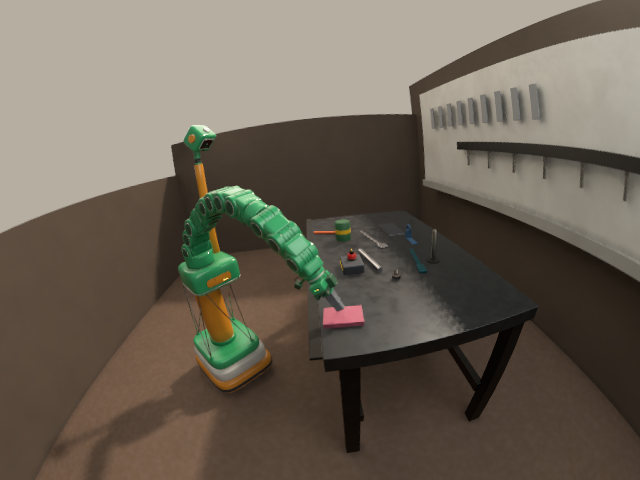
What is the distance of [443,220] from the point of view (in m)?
3.185

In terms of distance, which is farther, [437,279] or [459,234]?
[459,234]

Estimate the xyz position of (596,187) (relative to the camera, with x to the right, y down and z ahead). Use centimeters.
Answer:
(154.4, -29.3, 79.3)

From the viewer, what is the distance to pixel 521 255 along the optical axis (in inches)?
68.11

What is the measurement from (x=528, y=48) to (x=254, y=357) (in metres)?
3.009

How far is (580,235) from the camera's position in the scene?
3.077ft

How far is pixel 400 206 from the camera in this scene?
3882 millimetres

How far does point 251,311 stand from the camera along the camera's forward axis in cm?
236.4

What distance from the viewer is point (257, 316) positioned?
7.473 ft

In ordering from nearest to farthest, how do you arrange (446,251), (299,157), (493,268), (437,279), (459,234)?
(437,279) < (446,251) < (493,268) < (459,234) < (299,157)

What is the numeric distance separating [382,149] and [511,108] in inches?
90.41

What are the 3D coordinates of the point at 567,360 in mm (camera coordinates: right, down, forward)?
(1809, 881, 1077)

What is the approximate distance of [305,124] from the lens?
3.406 m

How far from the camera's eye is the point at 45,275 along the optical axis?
42.54 inches

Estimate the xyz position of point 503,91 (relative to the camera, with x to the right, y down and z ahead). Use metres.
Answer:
(1.434, -1.160, 1.388)

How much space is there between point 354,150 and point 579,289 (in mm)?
3251

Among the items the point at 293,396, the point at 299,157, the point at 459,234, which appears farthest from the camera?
the point at 299,157

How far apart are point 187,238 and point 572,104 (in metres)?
2.343

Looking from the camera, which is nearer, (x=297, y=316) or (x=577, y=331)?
(x=577, y=331)

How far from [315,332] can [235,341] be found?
96.9cm

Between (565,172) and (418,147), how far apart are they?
2756mm

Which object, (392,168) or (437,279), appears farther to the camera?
(392,168)

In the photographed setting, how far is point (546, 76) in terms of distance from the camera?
92.3cm
